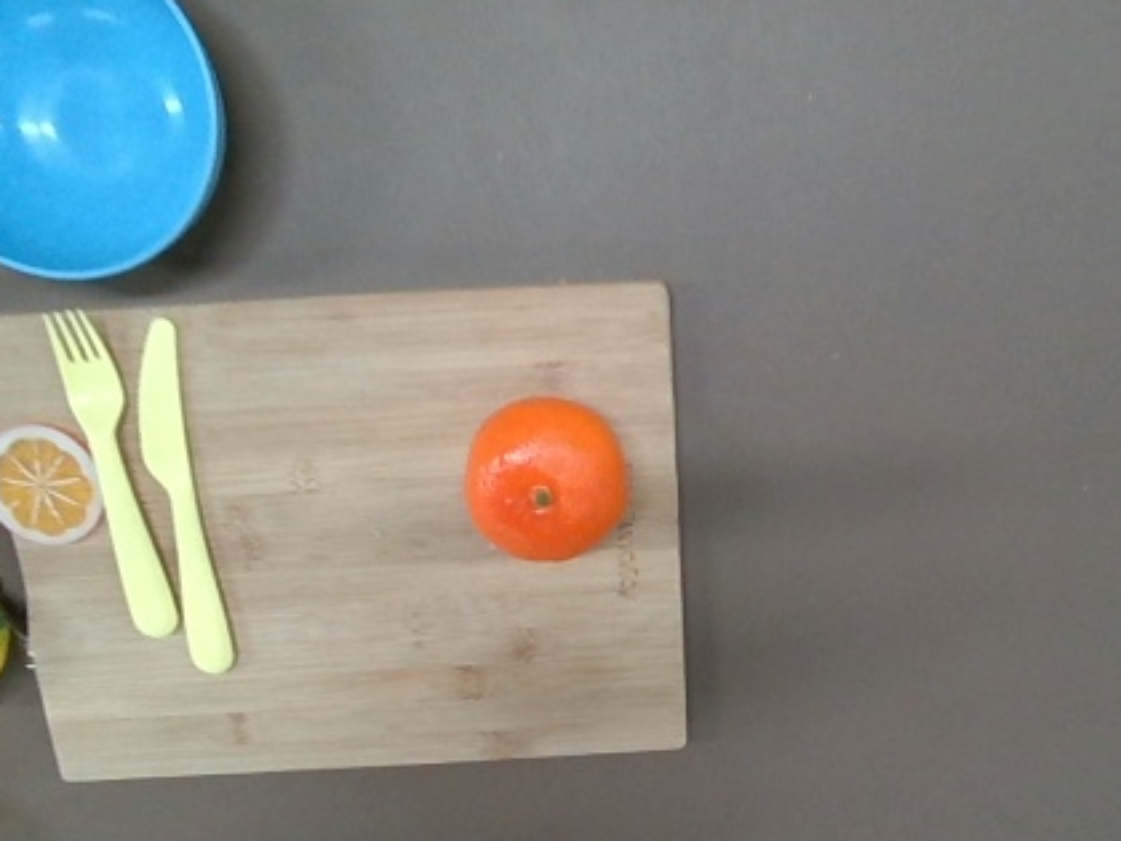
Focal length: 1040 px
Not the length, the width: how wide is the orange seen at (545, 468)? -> about 7 cm
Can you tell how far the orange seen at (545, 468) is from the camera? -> about 45 cm
